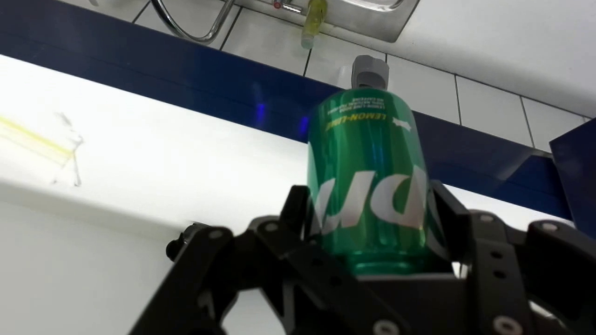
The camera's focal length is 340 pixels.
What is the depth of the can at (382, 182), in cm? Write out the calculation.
Real size: about 5.1 cm
Edge pixels: (310, 201), (426, 172)
Size in the image = sqrt((426 - 310)^2 + (201 - 172)^2) = 120 px
Distance = focal length * real size / size in the image = 340 * 5.1 / 120 = 14.4 cm
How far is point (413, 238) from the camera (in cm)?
12.0
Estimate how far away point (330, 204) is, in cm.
13.6
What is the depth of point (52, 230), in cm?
47.4
